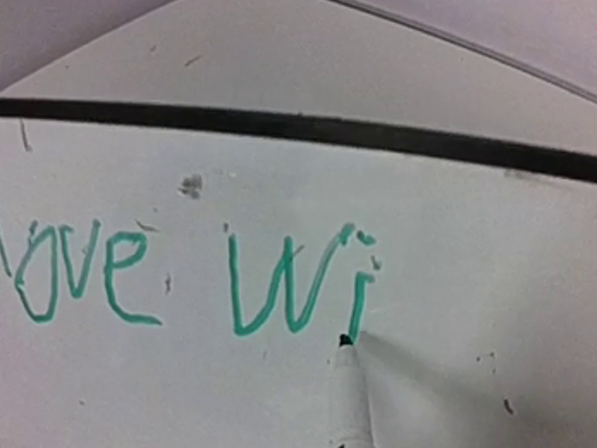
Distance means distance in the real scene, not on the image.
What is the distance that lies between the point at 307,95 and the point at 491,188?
0.411 metres

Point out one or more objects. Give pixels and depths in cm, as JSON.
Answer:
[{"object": "white marker", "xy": [353, 445], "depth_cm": 10.0}]

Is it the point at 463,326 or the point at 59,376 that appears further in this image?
the point at 59,376

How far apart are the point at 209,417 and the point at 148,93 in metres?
0.443

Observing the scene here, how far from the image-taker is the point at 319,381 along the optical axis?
0.145 m

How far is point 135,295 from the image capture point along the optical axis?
0.516ft

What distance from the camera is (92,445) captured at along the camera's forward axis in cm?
17.8

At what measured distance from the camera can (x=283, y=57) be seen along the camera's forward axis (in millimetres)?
573

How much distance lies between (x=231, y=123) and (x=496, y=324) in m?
0.077

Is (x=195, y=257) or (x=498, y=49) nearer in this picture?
(x=195, y=257)

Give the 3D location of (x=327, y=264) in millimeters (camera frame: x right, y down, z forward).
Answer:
(7, 9, 137)

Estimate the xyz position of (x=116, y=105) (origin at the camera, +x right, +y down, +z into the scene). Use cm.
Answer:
(-4.8, -3.1, 14.9)

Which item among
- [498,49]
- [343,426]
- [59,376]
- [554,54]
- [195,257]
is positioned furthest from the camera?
[498,49]

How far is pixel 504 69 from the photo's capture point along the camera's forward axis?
530 mm

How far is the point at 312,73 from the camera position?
546 mm

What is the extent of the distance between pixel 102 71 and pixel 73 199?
0.484 meters

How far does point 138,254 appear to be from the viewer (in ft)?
0.505

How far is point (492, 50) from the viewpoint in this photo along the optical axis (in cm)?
59.9
